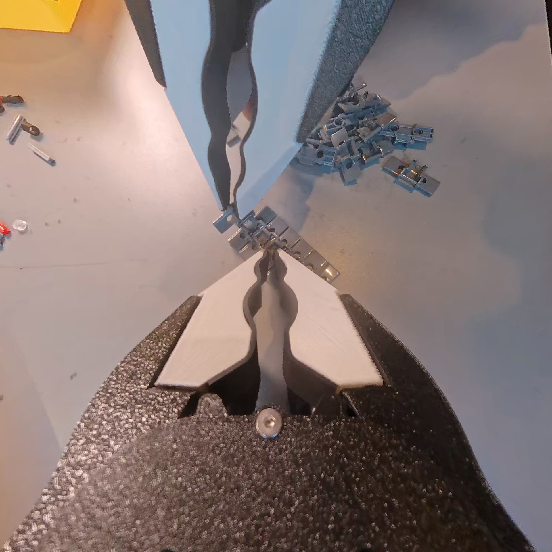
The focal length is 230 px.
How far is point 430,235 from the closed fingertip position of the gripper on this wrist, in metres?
0.10

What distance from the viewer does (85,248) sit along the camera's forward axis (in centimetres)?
17.1

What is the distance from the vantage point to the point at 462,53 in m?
0.18

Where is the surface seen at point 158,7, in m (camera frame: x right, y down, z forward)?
(-0.041, -0.093, 0.080)

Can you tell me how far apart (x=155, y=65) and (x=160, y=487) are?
0.14 metres

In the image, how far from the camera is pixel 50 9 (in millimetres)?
189

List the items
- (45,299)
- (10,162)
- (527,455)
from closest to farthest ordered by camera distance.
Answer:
(527,455) → (45,299) → (10,162)

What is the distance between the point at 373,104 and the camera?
164mm

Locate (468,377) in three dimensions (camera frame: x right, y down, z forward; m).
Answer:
(0.116, 0.061, 0.139)

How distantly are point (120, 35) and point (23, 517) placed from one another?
364mm

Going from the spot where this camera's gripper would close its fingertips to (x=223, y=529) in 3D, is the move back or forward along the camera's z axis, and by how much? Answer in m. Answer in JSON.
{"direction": "back", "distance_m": 0.114}

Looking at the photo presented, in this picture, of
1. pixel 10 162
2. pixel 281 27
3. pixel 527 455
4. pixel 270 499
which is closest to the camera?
pixel 270 499

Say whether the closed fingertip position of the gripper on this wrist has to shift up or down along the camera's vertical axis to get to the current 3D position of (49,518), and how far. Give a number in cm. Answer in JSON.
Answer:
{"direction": "down", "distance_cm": 5.8}

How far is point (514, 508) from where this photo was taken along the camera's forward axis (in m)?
0.13

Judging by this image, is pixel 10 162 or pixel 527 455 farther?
pixel 10 162

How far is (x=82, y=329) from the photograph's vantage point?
6.31 inches

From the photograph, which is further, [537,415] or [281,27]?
[537,415]

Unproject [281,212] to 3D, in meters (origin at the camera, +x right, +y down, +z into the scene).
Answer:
(0.004, -0.046, 0.167)

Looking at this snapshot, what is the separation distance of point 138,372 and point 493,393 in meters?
0.19

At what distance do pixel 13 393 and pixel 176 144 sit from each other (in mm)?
209

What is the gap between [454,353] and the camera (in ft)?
0.47

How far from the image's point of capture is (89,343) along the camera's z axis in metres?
0.16

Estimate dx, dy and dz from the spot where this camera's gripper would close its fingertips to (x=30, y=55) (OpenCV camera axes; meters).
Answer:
(-0.220, -0.182, 0.054)

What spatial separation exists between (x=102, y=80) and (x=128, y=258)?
0.16m

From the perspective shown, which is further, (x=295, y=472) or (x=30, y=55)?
(x=30, y=55)

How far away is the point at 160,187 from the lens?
0.578ft
